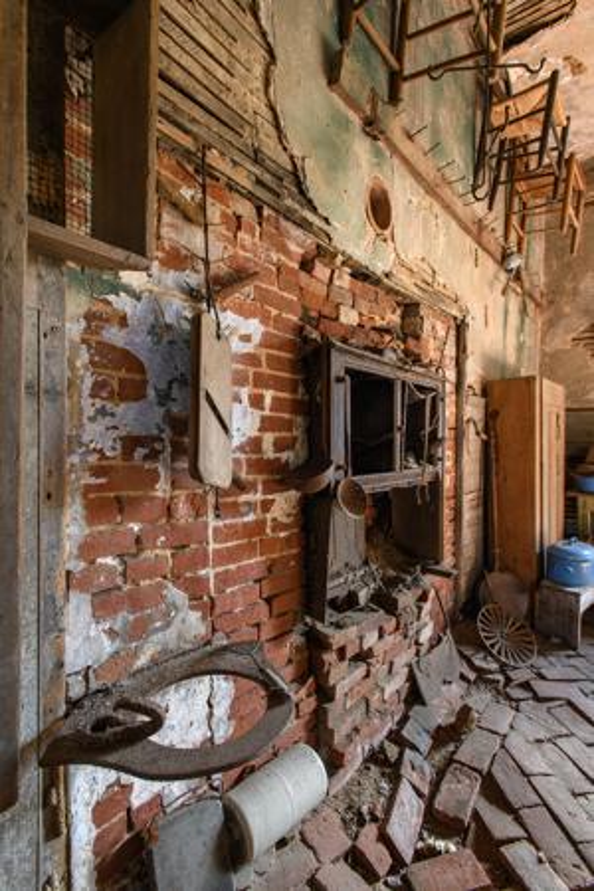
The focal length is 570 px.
- Estimate how far from the lens the exposed brick at (x=121, y=480) is. Tell me briefly.
- I'd say 1221 mm.
